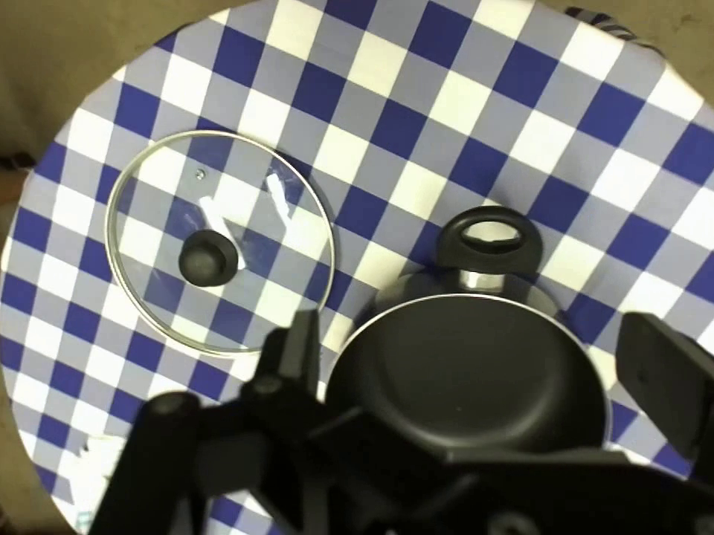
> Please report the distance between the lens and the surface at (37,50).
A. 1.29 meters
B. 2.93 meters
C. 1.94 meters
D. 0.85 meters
A. 1.29 meters
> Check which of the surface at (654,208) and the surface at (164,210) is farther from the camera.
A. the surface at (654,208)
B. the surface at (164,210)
B. the surface at (164,210)
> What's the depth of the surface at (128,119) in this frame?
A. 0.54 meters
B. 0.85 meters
A. 0.54 meters
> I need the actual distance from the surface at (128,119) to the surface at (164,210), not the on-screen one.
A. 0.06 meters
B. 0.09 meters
B. 0.09 meters
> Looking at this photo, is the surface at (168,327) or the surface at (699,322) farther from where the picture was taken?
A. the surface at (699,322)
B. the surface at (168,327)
B. the surface at (168,327)
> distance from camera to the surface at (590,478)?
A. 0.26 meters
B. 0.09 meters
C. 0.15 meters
B. 0.09 meters
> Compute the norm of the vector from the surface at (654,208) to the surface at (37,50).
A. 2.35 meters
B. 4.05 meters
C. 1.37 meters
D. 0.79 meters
C. 1.37 meters
